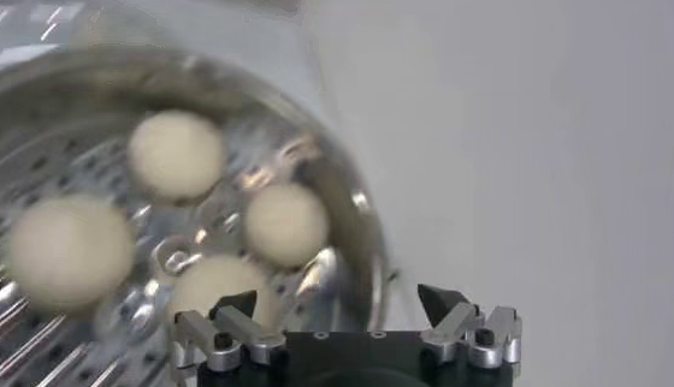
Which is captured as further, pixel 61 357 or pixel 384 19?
pixel 384 19

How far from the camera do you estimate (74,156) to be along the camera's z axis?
30.6cm

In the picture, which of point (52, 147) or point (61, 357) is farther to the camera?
point (52, 147)

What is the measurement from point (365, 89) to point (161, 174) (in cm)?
46.8

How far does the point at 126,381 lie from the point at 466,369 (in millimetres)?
216

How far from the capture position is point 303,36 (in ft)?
2.670

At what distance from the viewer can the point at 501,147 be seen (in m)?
0.503

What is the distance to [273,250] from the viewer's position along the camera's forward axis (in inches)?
12.53

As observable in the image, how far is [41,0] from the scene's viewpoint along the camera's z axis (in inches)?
21.64

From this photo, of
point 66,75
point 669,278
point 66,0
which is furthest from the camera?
point 66,0

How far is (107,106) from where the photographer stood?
1.036ft

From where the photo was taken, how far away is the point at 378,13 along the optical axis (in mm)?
678

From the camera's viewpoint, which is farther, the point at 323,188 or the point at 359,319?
the point at 323,188

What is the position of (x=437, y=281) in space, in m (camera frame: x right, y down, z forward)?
(0.143, 0.127, 0.569)

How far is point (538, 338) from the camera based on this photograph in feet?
1.487

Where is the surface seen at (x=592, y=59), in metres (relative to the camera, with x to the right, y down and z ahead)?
(0.267, -0.140, 0.425)

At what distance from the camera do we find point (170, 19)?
2.142 feet

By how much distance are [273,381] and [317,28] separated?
0.788 meters

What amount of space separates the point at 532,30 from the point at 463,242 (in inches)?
10.58

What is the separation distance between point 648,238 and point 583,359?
140 millimetres

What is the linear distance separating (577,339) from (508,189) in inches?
7.11

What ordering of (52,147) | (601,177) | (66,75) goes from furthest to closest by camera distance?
(601,177) → (52,147) → (66,75)

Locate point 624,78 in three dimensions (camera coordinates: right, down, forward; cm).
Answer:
(28.4, -11.3, 40.3)
